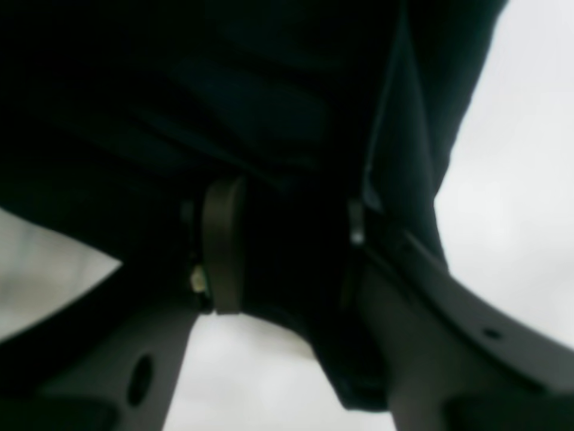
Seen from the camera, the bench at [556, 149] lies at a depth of 11.5 centimeters.
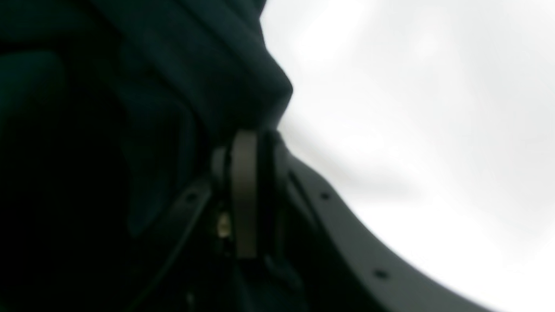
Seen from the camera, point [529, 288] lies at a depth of 15.9 centimeters.
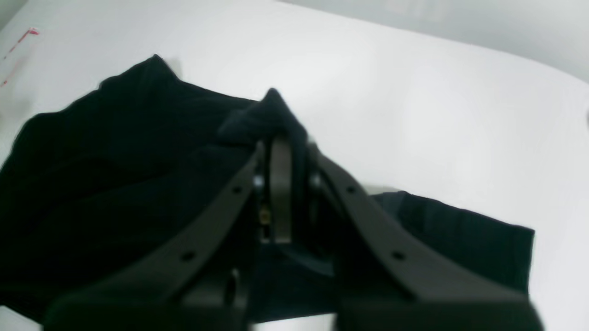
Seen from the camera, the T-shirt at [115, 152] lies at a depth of 29.3 centimeters.
